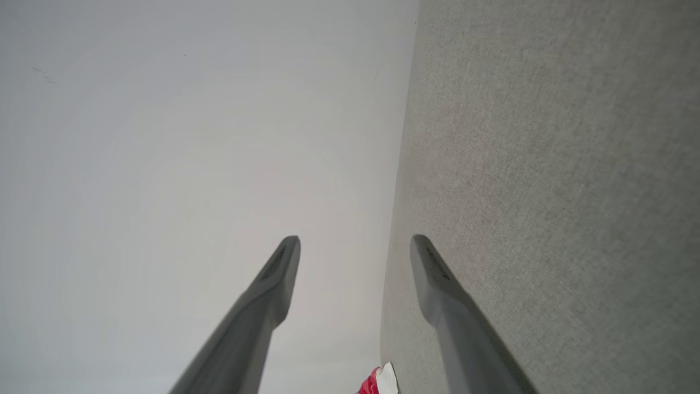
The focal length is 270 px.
### The spot at column 629, row 70 vs the spot at column 530, row 342: is the first one farther from the camera?
A: No B: Yes
A

### From the spot at column 530, row 342, how far is the spot at column 472, row 85?
A: 0.11 metres B: 0.17 metres
B

### Could you check which is nearer to the camera, the spot at column 532, row 181 or the spot at column 470, row 52?
A: the spot at column 532, row 181 B: the spot at column 470, row 52
A

### Does the spot at column 435, row 154 or the spot at column 472, row 85 sit farther from the camera?
A: the spot at column 435, row 154 B: the spot at column 472, row 85
A

### how far between the spot at column 629, row 70 and the spot at column 532, row 181
A: 0.13 metres B: 0.06 metres
B

### I'm wondering how far the spot at column 435, row 154 is from the spot at column 577, row 194.
A: 0.14 metres B: 0.25 metres
A

